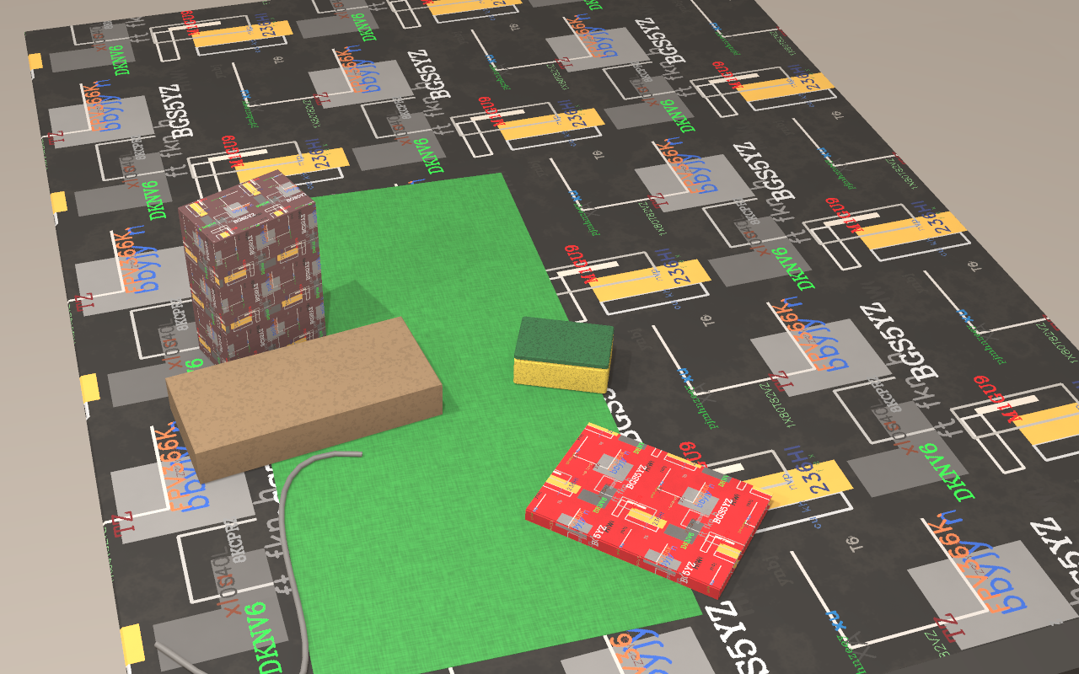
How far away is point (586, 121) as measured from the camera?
168.5 centimetres

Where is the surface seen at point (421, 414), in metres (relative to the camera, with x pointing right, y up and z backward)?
(-0.104, -0.068, -1.298)

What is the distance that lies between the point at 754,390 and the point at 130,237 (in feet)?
2.121

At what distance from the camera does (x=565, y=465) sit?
1250 millimetres

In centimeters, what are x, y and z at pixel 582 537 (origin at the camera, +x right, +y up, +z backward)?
(3.5, -16.4, -119.7)

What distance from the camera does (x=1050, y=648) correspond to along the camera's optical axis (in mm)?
562

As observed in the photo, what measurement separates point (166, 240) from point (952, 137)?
192.4cm

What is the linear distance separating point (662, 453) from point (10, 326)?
1521mm

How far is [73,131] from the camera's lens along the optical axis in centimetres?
163.5

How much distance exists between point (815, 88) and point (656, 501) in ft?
2.383

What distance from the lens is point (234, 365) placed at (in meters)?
1.295

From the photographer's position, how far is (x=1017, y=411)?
1.340 m

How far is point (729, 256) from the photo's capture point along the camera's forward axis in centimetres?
150.1

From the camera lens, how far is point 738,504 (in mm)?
1223

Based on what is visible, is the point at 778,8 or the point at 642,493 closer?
the point at 642,493

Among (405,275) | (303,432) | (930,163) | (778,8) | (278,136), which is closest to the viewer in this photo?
(303,432)

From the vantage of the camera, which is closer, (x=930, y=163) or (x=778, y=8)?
(x=930, y=163)
